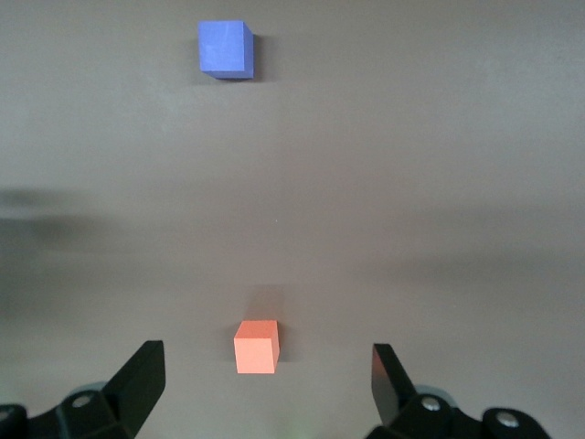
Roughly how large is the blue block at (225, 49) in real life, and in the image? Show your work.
Real size ≈ 7.1 cm
Edge pixels: (199, 50), (252, 49)
Size in pixels = √((252 − 199)² + (50 − 49)²) = 53 px
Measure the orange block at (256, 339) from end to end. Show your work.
Real size ≈ 8.0 cm
Edge pixels: (256, 321), (256, 372)
Size in pixels = 372 − 321 = 51 px
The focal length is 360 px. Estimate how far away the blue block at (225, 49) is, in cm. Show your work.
Distance = focal length × real size ÷ size in pixels = 360 × 7.1 ÷ 53 = 48.2 cm
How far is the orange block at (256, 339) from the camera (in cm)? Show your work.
Distance = focal length × real size ÷ size in pixels = 360 × 8.0 ÷ 51 = 56.5 cm
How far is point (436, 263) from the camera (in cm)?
56.0
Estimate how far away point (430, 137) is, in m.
0.517
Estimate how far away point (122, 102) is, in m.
0.542
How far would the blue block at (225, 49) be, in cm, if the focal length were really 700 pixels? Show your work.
Distance = focal length × real size ÷ size in pixels = 700 × 7.1 ÷ 53 = 93.8 cm
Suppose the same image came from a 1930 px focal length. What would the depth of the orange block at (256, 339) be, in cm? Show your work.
Distance = focal length × real size ÷ size in pixels = 1930 × 8.0 ÷ 51 = 302.7 cm
